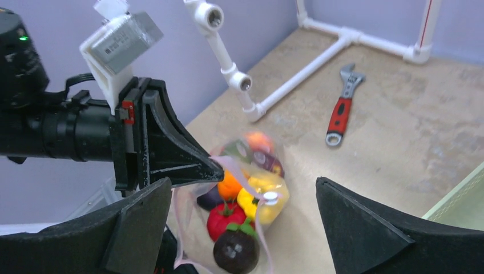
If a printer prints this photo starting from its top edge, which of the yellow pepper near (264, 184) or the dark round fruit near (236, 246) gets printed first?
The yellow pepper.
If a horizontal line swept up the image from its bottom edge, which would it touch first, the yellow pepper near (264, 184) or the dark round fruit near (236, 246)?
The dark round fruit.
